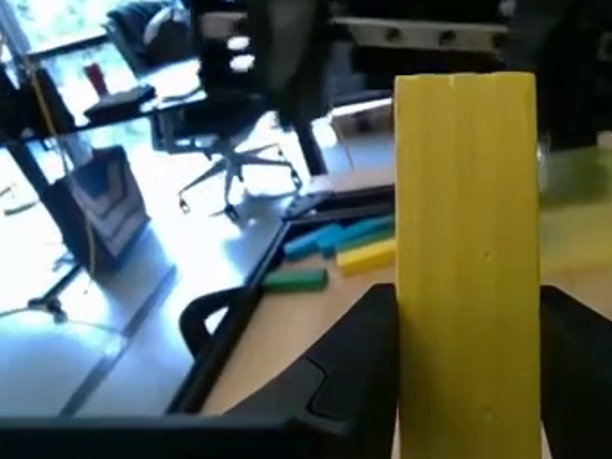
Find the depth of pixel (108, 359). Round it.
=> 234 cm
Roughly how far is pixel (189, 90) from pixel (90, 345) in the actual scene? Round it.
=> 110 cm
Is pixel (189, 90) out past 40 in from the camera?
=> yes
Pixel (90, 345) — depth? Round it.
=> 247 cm
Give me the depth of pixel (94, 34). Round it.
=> 373 cm
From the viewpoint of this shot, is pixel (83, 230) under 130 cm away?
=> no
